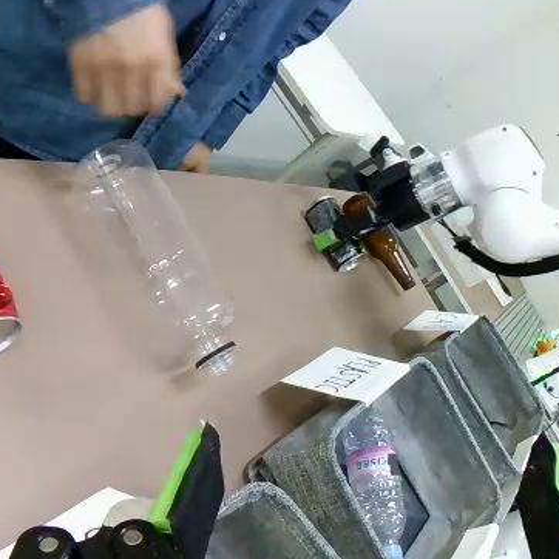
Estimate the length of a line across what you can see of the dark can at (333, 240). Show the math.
True size ≈ 11.5 cm
Edge pixels: (314, 204), (349, 269)
Size in the image = √((349 − 314)² + (269 − 204)²) = 74 px
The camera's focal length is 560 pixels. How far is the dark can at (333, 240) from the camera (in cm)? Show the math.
Distance from the camera = focal length × true size ÷ size in the image = 560 × 11.5 ÷ 74 = 87.0 cm
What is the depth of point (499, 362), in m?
0.990
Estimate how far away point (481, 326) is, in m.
0.980
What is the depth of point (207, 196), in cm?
68.8
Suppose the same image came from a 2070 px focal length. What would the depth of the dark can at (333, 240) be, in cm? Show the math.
Distance from the camera = focal length × true size ÷ size in the image = 2070 × 11.5 ÷ 74 = 321.7 cm
